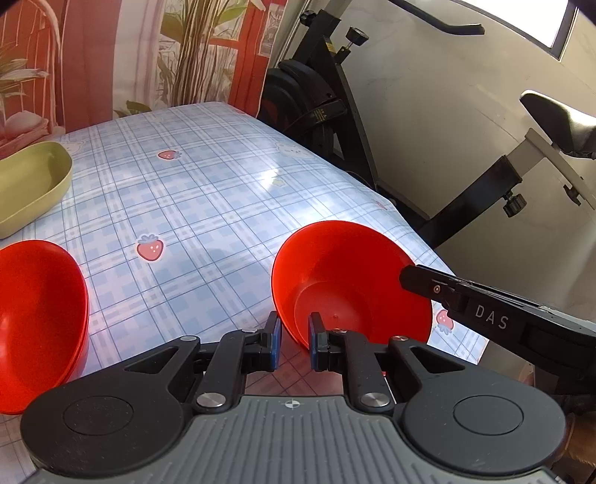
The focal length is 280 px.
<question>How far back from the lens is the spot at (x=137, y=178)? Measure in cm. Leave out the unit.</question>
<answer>27.5</answer>
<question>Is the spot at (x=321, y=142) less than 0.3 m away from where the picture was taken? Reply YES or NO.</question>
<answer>NO</answer>
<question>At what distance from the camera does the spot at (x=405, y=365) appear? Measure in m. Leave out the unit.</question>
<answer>0.073</answer>
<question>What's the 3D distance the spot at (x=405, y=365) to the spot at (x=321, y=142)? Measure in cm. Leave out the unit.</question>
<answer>71.2</answer>
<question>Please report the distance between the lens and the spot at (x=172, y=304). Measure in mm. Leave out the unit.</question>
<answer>195</answer>
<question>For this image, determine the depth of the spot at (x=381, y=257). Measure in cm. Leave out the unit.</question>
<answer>20.6</answer>
